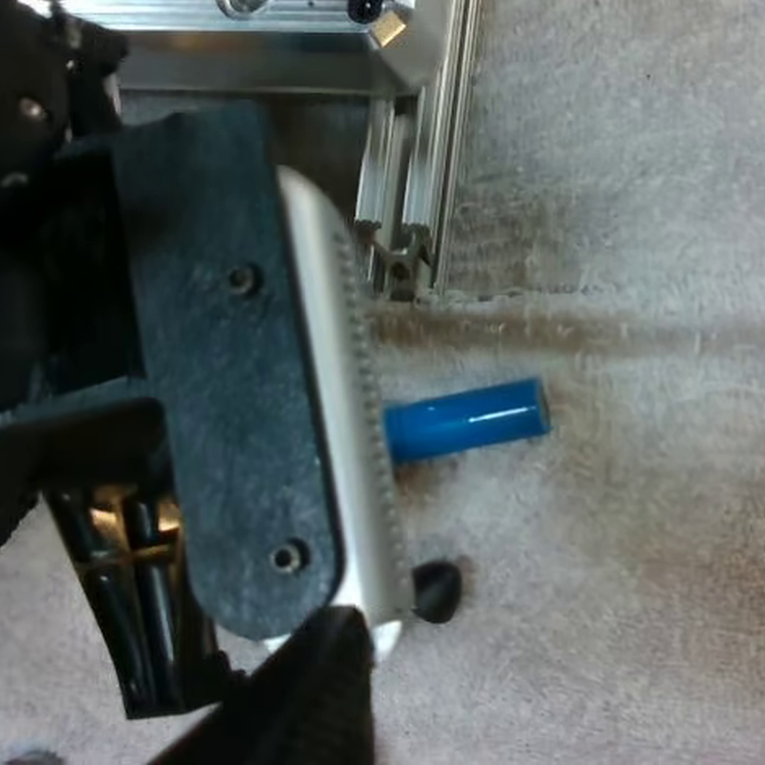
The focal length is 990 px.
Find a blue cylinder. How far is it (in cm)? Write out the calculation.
Position in the image: (506, 413)
Edge pixels: (462, 394), (472, 448)
Apparent size = √((472 - 462)² + (448 - 394)²) = 55 px
Real size ≈ 1.7 cm
Depth = focal length · real size / apparent size = 990 · 1.7 / 55 = 30.6 cm
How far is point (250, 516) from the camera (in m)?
0.15
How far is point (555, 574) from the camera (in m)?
0.31
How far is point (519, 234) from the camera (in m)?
0.32
